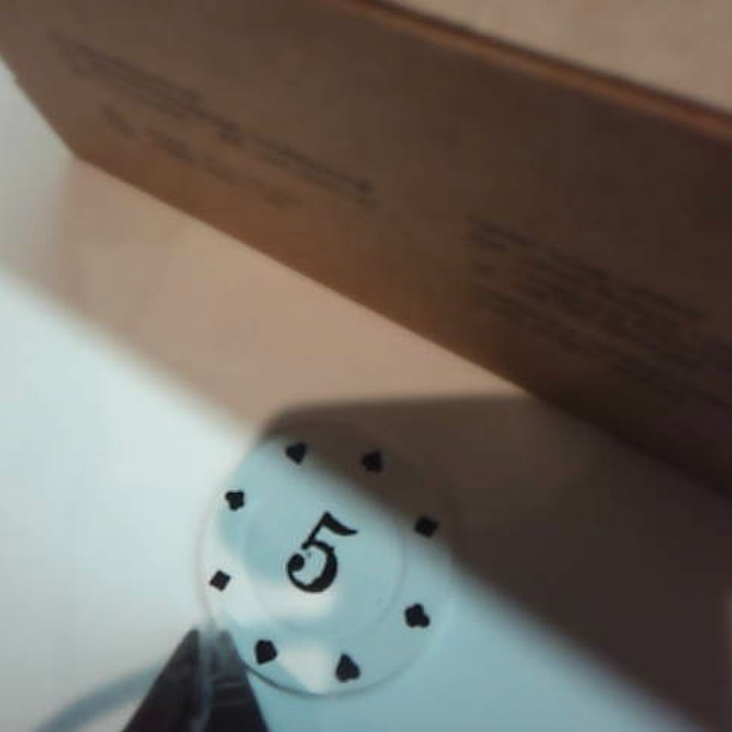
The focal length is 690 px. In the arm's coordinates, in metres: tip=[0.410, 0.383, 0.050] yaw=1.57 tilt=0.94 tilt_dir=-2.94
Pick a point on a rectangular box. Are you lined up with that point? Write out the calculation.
Rectangular box: at (464, 231)
Going straight down, the gripper lands at: (234, 633)
Gap right in the picture ≈ 0.038 m
Gap up in the picture ≈ 0.040 m
Picture right, in the arm's axes = (cos(yaw), sin(yaw)) = (cos(1.57), sin(1.57)) = (0.001, 1.000)
Picture up, in the arm's axes = (-sin(yaw), cos(yaw)) = (-1.000, 0.001)
Move = gap right * picture right + gap up * picture up = 0.038 * (0.001, 1.000) + 0.040 * (-1.000, 0.001) = (-0.040, 0.038) m
New position = tip + move = (0.410, 0.383) + (-0.040, 0.038) = (0.370, 0.421) m
Length of the move = sqrt((-0.040)^2 + 0.038^2) = 0.055 m
Lined up (within 0.02 m)? 0.055 >= 0.02, so no
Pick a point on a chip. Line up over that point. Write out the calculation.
Chip: at (319, 558)
Going straight down, the gripper lands at: (234, 633)
Gap right in the picture ≈ 0.013 m
Gap up in the picture ≈ 0.011 m
Picture right, in the arm's axes = (cos(yaw), sin(yaw)) = (cos(1.57), sin(1.57)) = (0.001, 1.000)
Picture up, in the arm's axes = (-sin(yaw), cos(yaw)) = (-1.000, 0.001)
Move = gap right * picture right + gap up * picture up = 0.013 * (0.001, 1.000) + 0.011 * (-1.000, 0.001) = (-0.011, 0.013) m
New position = tip + move = (0.410, 0.383) + (-0.011, 0.013) = (0.399, 0.396) m
Length of the move = sqrt((-0.011)^2 + 0.013^2) = 0.017 m
Lined up already (within 0.02 m)? 0.017 < 0.02, so yes
